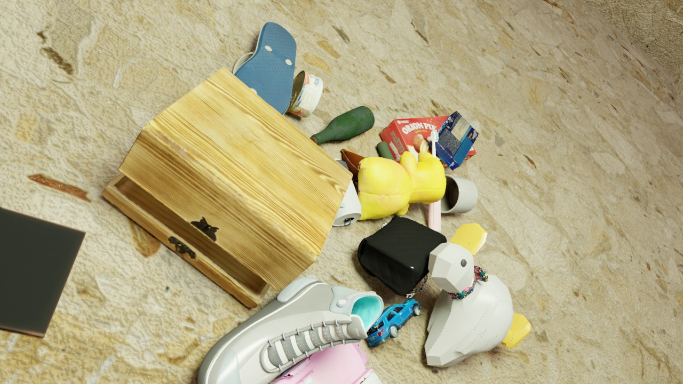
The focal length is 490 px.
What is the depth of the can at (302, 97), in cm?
96.1
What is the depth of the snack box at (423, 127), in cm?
113.9
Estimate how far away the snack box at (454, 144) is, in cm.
112.1
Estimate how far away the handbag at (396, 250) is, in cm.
89.5
